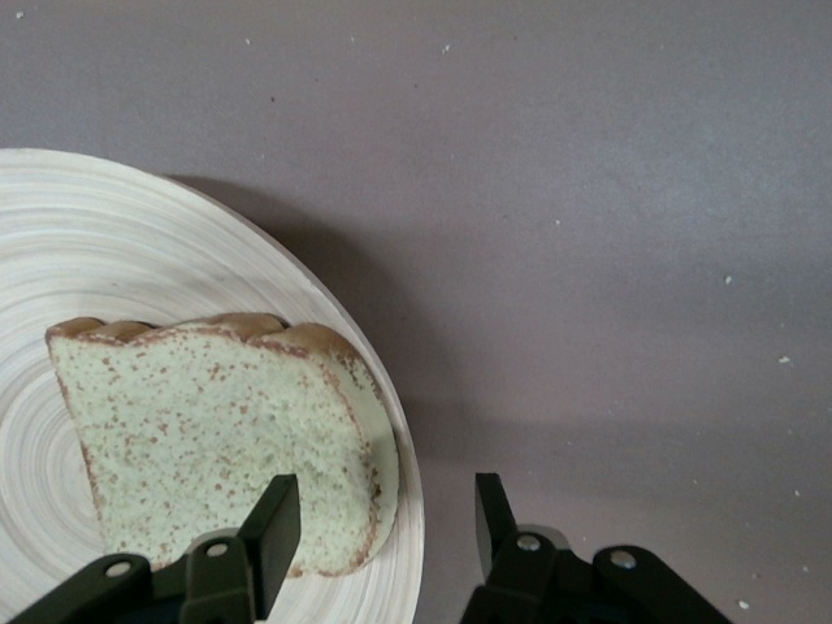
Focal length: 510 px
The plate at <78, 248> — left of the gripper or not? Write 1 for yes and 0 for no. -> 1
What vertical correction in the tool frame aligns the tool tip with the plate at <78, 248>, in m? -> up 0.081
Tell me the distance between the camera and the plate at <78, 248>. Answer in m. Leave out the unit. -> 0.205
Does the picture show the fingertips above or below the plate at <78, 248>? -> below
